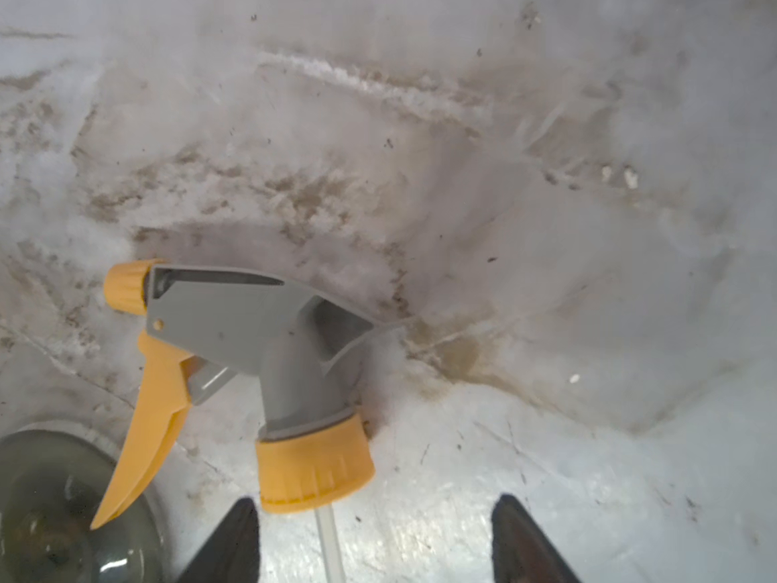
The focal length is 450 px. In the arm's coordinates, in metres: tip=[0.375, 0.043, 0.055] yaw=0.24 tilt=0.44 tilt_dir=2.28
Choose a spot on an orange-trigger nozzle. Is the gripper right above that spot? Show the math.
Orange-trigger nozzle: pixel (249, 345)
Going straight down, the gripper lands at: (407, 437)
Error right in the image ≈ -0.039 m
Error up in the image ≈ 0.028 m
Image right, in the arm's axes = (cos(yaw), sin(yaw)) = (cos(0.24), sin(0.24)) = (0.971, 0.238)
Image up, in the arm's axes = (-sin(yaw), cos(yaw)) = (-0.238, 0.971)
Move = error right × image right + error up × image up = -0.039 × (0.971, 0.238) + 0.028 × (-0.238, 0.971) = (-0.045, 0.018) m
Goal = tip + move = (0.375, 0.043) + (-0.045, 0.018) = (0.330, 0.061) m
Length of the move = √((-0.045)² + 0.018²) = 0.048 m
Lined up (within 0.02 m)? 0.048 ≥ 0.02, so no
